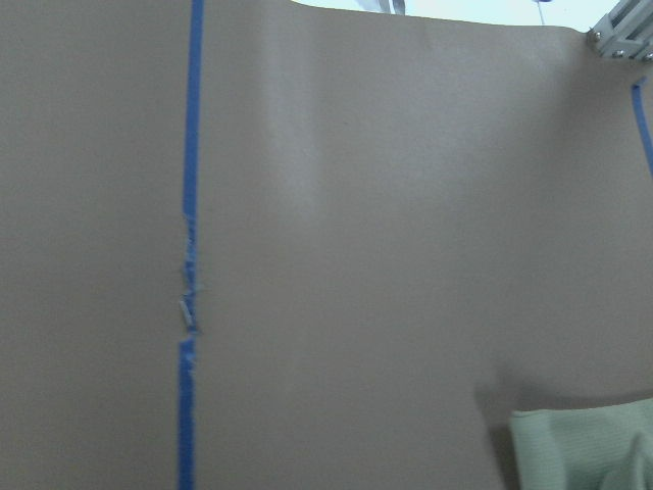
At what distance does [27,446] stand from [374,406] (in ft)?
0.704

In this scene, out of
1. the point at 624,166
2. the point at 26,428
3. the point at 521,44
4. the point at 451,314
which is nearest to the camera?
the point at 26,428

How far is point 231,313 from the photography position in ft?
1.065

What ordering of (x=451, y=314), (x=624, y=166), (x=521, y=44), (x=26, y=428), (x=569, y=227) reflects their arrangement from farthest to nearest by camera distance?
(x=521, y=44) → (x=624, y=166) → (x=569, y=227) → (x=451, y=314) → (x=26, y=428)

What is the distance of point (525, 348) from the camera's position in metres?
0.345

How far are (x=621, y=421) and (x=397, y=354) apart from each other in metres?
0.163

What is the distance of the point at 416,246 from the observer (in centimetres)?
36.0

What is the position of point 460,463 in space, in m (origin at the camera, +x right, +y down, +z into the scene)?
(0.088, 0.142, 0.312)

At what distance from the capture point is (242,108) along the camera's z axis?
0.379 meters

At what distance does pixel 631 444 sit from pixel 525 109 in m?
0.275

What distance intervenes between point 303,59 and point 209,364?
260 mm

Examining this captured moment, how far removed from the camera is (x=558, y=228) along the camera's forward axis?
382 mm

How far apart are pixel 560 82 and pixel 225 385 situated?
38.9 cm

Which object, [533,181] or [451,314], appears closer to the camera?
[451,314]

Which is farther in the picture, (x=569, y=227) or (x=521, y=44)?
(x=521, y=44)

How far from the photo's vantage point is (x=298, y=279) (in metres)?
0.339

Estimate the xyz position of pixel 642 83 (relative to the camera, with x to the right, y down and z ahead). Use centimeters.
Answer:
(29.9, -15.6, 44.7)

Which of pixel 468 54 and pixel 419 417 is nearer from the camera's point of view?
pixel 419 417

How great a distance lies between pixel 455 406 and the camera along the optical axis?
1.064 feet

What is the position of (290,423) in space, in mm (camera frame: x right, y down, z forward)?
(-24, 113, 307)

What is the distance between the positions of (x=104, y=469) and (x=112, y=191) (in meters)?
0.184

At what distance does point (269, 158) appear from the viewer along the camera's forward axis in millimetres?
368

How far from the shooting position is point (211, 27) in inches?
15.79
